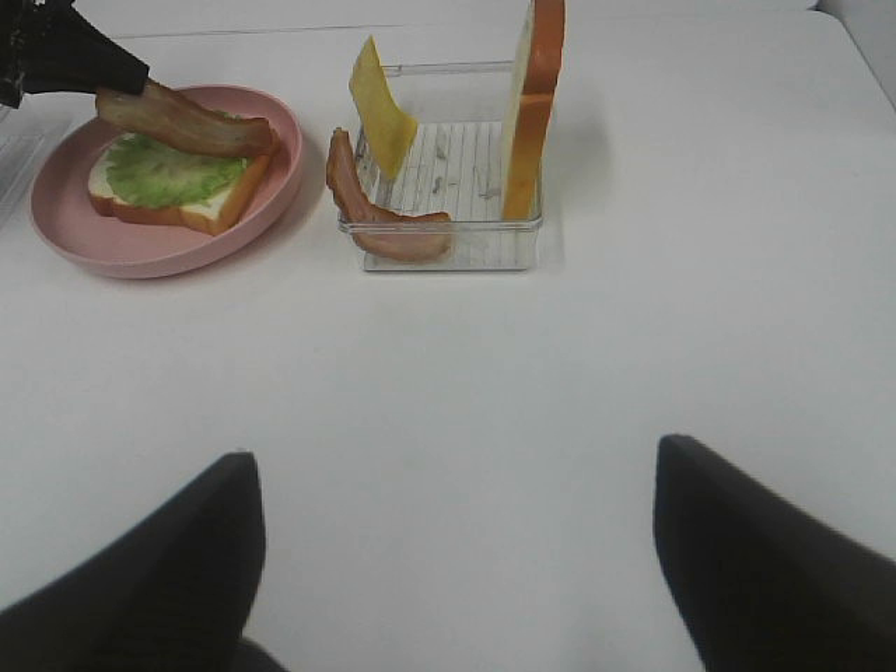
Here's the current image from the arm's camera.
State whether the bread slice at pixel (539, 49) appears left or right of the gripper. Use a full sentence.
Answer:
For alignment with the bread slice at pixel (539, 49), the direction of travel is right.
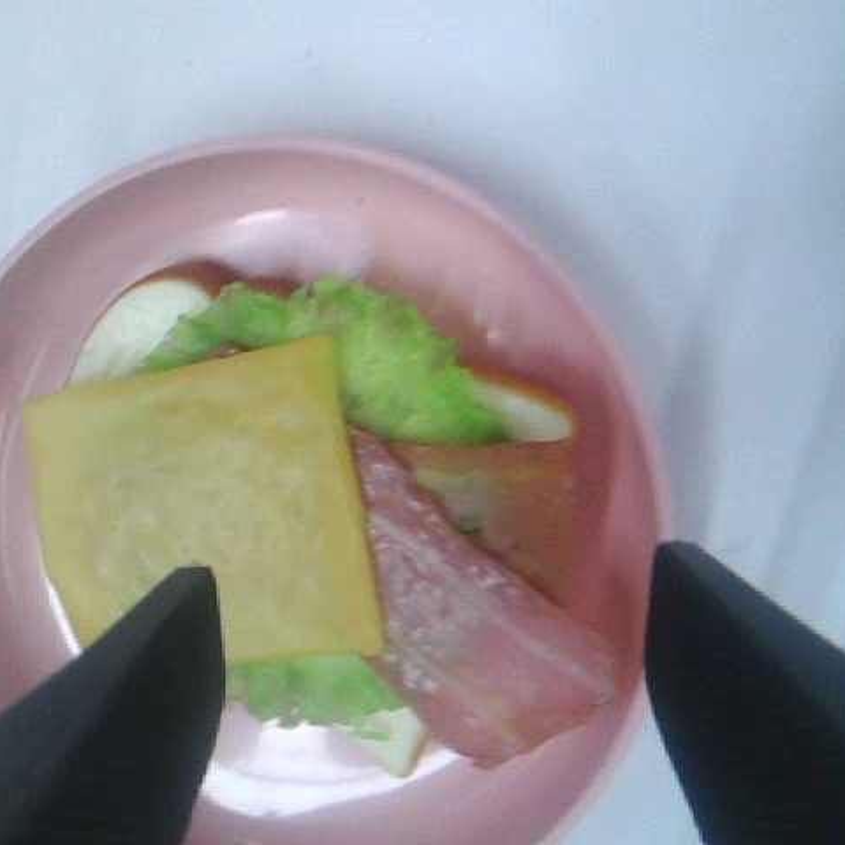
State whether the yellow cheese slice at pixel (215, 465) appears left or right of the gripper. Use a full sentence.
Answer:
For alignment with the yellow cheese slice at pixel (215, 465), the direction of travel is left.
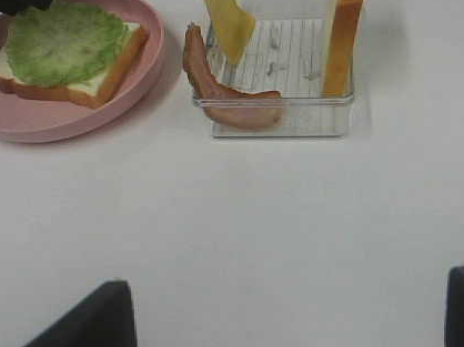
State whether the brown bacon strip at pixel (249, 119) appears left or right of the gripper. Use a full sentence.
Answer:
For alignment with the brown bacon strip at pixel (249, 119), the direction of travel is left.
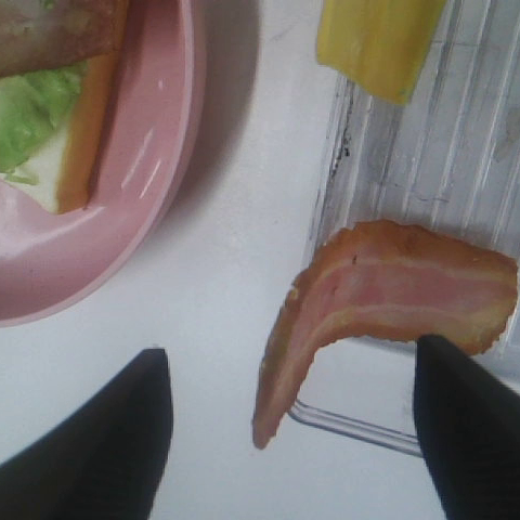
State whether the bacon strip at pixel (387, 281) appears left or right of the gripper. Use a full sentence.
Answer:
For alignment with the bacon strip at pixel (387, 281), the direction of travel is right.
